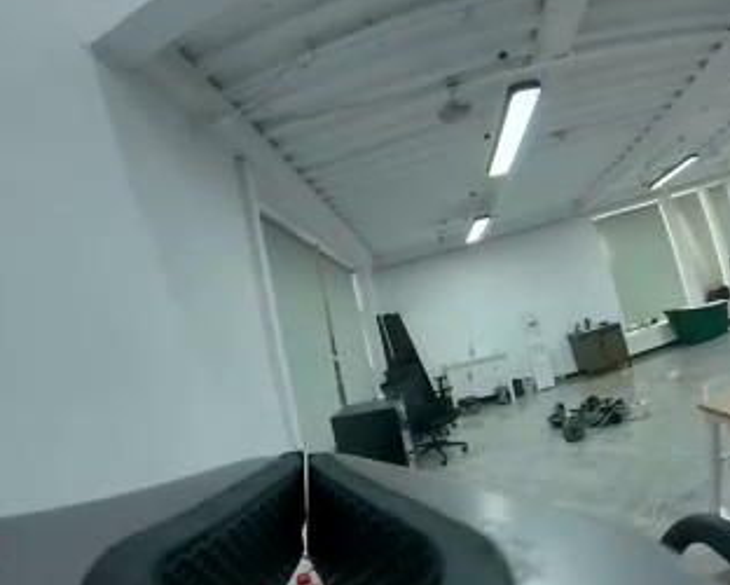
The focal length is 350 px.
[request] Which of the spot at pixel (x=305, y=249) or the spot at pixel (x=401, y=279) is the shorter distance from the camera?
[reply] the spot at pixel (x=305, y=249)
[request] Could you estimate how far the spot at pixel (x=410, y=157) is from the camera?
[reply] 9.8 ft
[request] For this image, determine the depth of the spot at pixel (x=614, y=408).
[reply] 11.1 ft
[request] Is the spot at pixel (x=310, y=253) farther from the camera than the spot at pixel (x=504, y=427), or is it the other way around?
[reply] the spot at pixel (x=504, y=427)
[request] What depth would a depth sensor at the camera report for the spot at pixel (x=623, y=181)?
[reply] 14.8 ft
